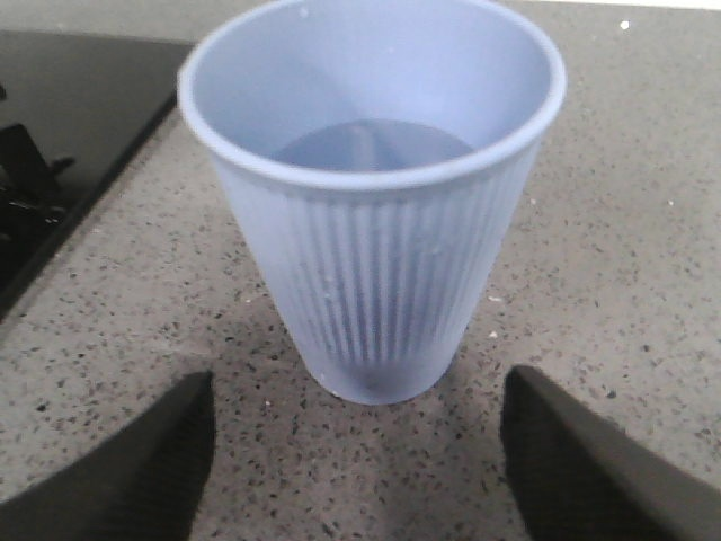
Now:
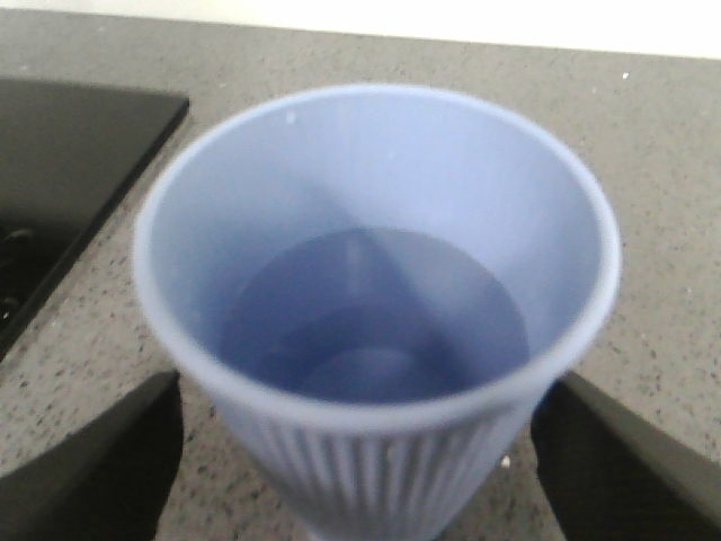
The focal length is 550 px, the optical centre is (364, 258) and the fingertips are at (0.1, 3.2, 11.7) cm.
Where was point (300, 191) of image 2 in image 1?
[312, 80]
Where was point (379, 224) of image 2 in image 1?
[381, 116]
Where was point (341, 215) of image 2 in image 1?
[349, 107]
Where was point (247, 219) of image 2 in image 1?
[267, 99]
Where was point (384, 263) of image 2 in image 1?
[385, 151]
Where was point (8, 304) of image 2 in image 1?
[57, 211]
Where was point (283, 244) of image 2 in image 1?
[297, 130]
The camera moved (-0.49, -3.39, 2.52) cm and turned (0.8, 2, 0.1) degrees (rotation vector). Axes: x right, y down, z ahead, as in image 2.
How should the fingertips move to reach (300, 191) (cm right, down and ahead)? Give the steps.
Match in image 1: (312, 80)
Lens distortion: small
Corrected for the turn = (312, 80) rotated by (-0.8, -2, -0.1) degrees = (293, 88)
Parallax in y = 88 - 191 = -103 px
Pixels from centre = 88 - 258 = -170 px
Depth = (focal length * move down - pixels from centre * move ahead) / parallax = (550 * (-3.39) - (-170) * 2.52) / (-103) = (-1864.5 - (-428.4)) / (-103) = -1436.1 / (-103) = 13.9 cm
Right of the camera = (x - centre x) * depth / focal length = (300 - 364) * 13.9 / 550 = -1.6 cm
Down from the camera = (y - centre y) * depth / focal length = (191 - 258) * 13.9 / 550 = -1.7 cm
From the fingertips = (right, down, depth) - fingertips = (-1.6, -1.7, 13.9) - (0.1, 3.2, 11.7) = (-1.7, -4.9, 2.2) cm
Between the fingers? no
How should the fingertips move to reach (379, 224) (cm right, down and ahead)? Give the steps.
Match in image 1: (381, 116)
Lens distortion: small
Corrected for the turn = (381, 116) rotated by (-0.8, -2, -0.1) degrees = (362, 124)
Parallax in y = 124 - 224 = -100 px
Pixels from centre = 124 - 258 = -134 px
Depth = (focal length * move down - pixels from centre * move ahead) / parallax = (550 * (-3.39) - (-134) * 2.52) / (-100) = (-1864.5 - (-337.68)) / (-100) = -1526.82 / (-100) = 15.3 cm
Right of the camera = (x - centre x) * depth / focal length = (379 - 364) * 15.3 / 550 = 0.4 cm
Down from the camera = (y - centre y) * depth / focal length = (224 - 258) * 15.3 / 550 = -0.9 cm
From the fingertips = (right, down, depth) - fingertips = (0.4, -0.9, 15.3) - (0.1, 3.2, 11.7) = (0.3, -4.1, 3.6) cm
Between the fingers? no
